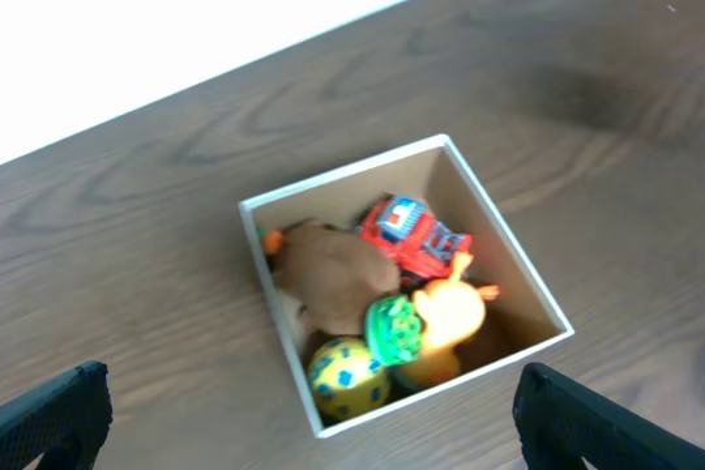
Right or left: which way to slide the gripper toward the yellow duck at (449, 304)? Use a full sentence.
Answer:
To bring the tool in line with the yellow duck at (449, 304), nudge it right.
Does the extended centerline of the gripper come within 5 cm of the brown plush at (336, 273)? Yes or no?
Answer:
No.
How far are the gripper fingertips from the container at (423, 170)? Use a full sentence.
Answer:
The container at (423, 170) lies roughly 33 cm from the fingertips.
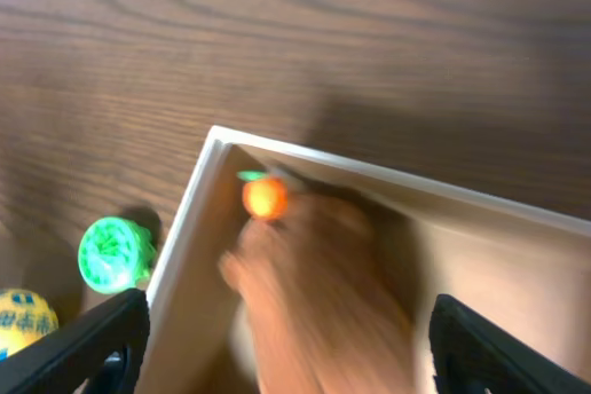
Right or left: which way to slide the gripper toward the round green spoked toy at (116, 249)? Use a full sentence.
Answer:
To bring the tool in line with the round green spoked toy at (116, 249), nudge it left.
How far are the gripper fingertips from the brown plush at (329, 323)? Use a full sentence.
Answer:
The brown plush at (329, 323) lies roughly 7 cm from the fingertips.
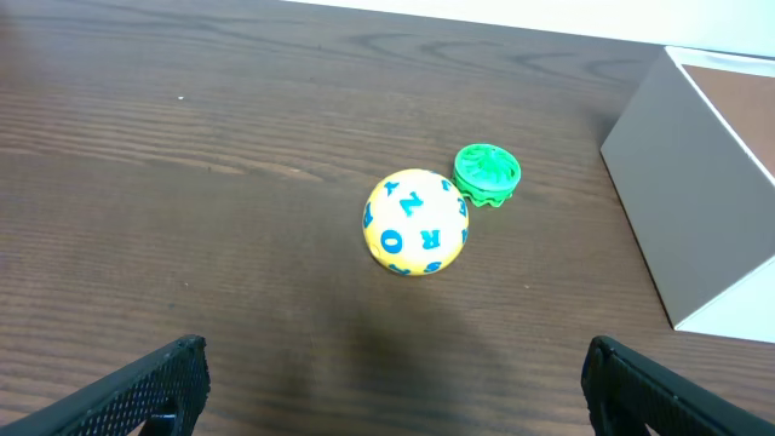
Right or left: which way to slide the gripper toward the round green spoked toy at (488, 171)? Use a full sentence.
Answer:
To bring the tool in line with the round green spoked toy at (488, 171), nudge it right.
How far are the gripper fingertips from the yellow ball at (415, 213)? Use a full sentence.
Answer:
The yellow ball at (415, 213) lies roughly 13 cm from the fingertips.
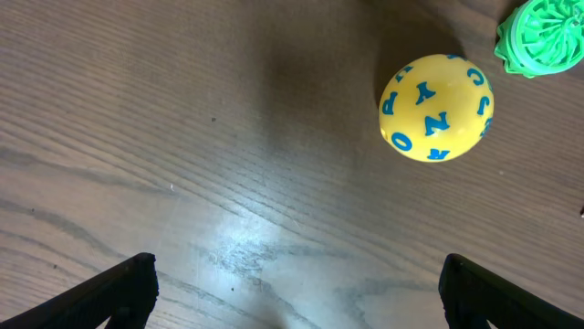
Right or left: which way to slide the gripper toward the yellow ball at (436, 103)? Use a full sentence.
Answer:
To bring the tool in line with the yellow ball at (436, 103), nudge it right.
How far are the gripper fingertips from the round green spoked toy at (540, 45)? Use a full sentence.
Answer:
The round green spoked toy at (540, 45) lies roughly 22 cm from the fingertips.
